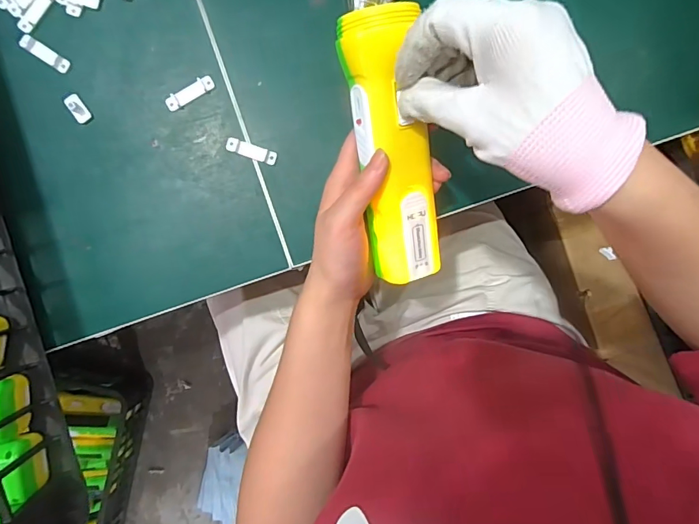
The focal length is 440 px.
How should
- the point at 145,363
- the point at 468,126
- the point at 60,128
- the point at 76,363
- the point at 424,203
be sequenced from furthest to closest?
the point at 145,363
the point at 76,363
the point at 60,128
the point at 424,203
the point at 468,126

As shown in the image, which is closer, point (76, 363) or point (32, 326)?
point (32, 326)

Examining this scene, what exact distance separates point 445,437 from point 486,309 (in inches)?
8.71

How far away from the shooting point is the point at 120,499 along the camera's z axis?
1024 mm

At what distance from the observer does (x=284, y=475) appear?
0.301m

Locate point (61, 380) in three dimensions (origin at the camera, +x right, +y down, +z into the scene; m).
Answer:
(-0.597, 0.246, 0.906)

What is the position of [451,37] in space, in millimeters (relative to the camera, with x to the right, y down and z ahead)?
(48, -104, 203)

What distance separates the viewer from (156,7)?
0.318 metres

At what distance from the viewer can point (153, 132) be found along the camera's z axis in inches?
12.66

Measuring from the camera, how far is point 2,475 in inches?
10.55

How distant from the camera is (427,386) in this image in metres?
0.315

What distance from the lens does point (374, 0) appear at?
289mm

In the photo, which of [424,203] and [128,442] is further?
[128,442]

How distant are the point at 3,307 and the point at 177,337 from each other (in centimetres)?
76.4

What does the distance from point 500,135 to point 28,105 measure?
12.98 inches

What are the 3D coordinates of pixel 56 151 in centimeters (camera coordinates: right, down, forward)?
(-21.4, -8.1, 31.9)

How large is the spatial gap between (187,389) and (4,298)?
2.654 feet

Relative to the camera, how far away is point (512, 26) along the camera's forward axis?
18.6cm

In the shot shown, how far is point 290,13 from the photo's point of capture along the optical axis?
0.321 m

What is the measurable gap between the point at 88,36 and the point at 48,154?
0.091m

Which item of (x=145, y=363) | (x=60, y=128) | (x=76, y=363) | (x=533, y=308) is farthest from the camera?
(x=145, y=363)

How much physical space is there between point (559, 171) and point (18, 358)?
37.3cm

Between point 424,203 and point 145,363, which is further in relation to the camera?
point 145,363
